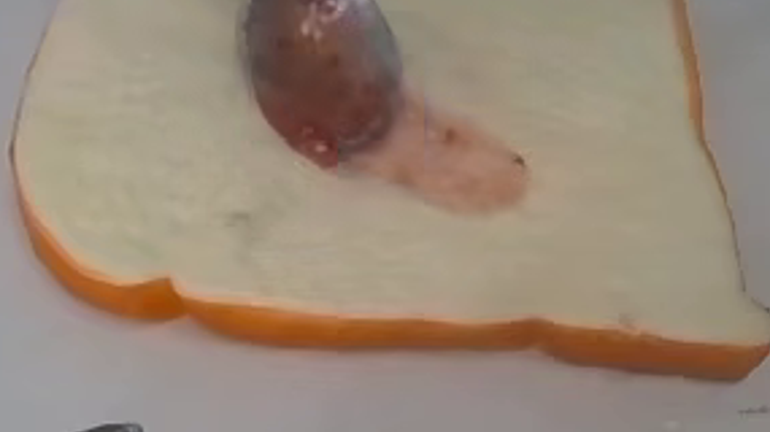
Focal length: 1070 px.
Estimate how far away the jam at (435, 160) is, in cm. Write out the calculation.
Real size ~ 2.8 cm
Endpoints: (390, 134), (512, 204)
Apparent size = sqrt((512 - 390)**2 + (204 - 134)**2) = 141 px
Distance from the camera = focal length * real size / apparent size = 1070 * 2.8 / 141 = 21.2 cm
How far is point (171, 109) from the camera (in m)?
0.204
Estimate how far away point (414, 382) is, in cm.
18.7
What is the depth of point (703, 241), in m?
0.201
